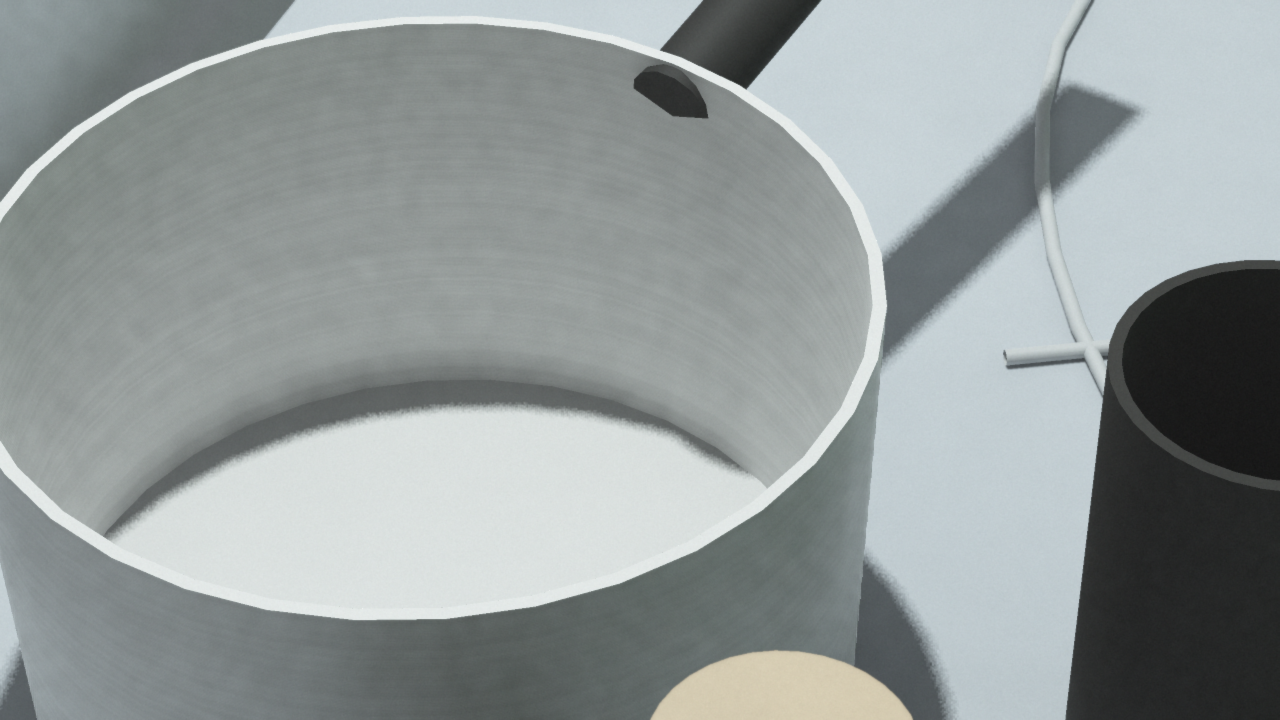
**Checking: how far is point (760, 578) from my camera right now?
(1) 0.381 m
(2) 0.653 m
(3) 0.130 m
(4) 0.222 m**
(2)

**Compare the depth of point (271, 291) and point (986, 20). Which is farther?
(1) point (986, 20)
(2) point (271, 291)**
(1)

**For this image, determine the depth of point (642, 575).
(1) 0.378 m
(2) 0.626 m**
(2)

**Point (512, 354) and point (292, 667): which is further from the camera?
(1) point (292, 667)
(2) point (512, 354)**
(2)

